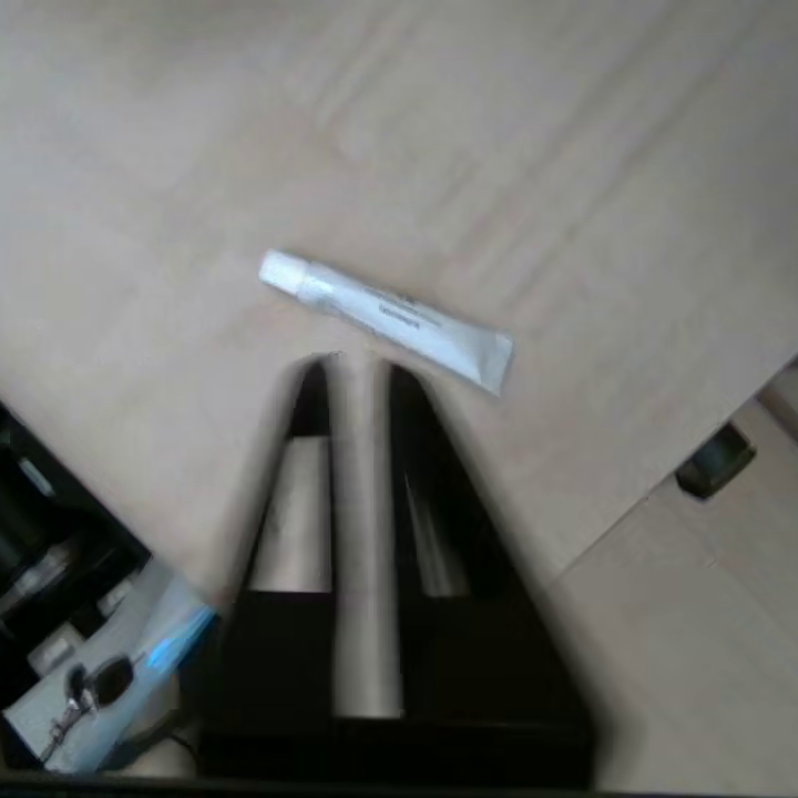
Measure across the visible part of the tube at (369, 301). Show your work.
True span ≈ 7.7 cm
Edge pixels: (267, 252), (508, 368)
Apparent span = sqrt((508 - 267)^2 + (368 - 252)^2) = 267 px
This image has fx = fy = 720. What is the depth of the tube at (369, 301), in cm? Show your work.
Distance = focal length * true span / apparent span = 720 * 7.7 / 267 = 20.8 cm
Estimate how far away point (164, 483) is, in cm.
21.5
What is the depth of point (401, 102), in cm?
20.3
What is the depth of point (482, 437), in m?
0.209
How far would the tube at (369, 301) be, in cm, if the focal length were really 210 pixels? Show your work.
Distance = focal length * true span / apparent span = 210 * 7.7 / 267 = 6.1 cm
